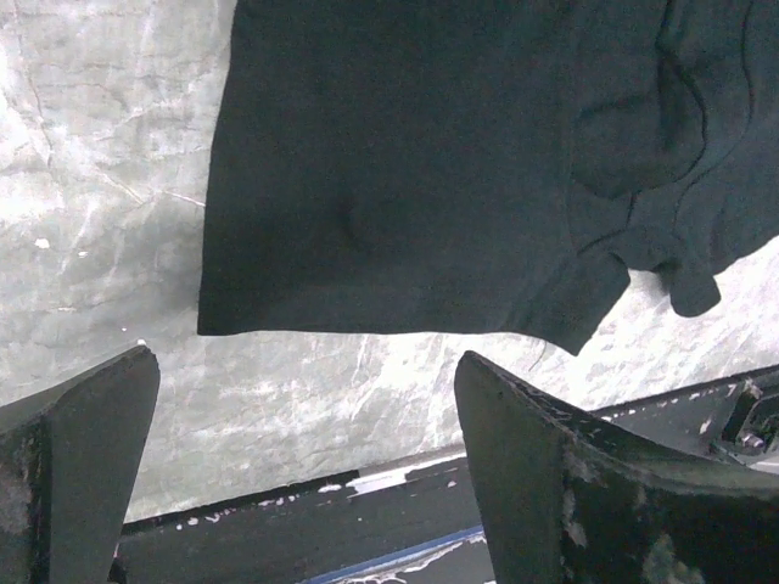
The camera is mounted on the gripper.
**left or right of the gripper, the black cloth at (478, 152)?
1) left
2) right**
2)

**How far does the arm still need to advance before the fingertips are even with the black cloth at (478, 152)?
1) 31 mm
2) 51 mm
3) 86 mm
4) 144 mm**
3)

